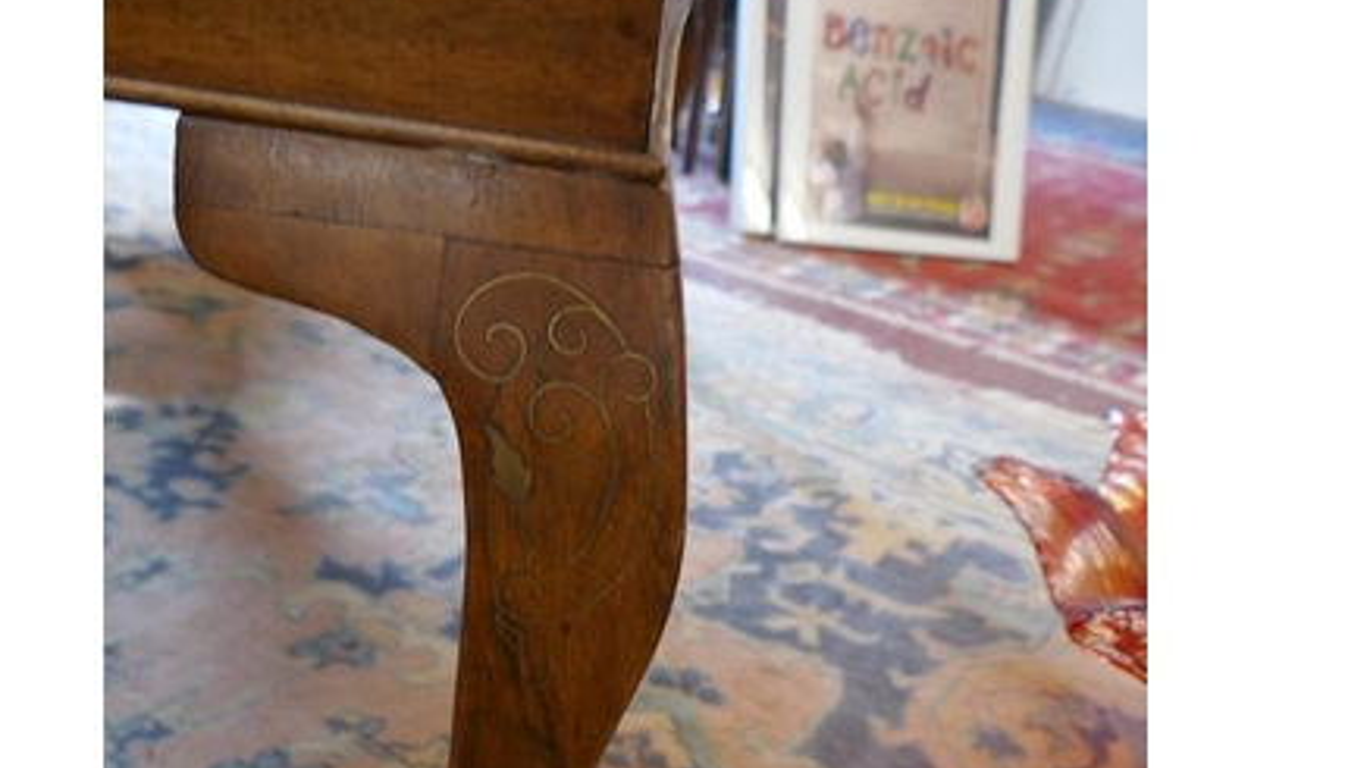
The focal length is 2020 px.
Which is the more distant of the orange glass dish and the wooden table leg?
The orange glass dish.
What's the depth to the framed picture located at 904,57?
2307 mm.
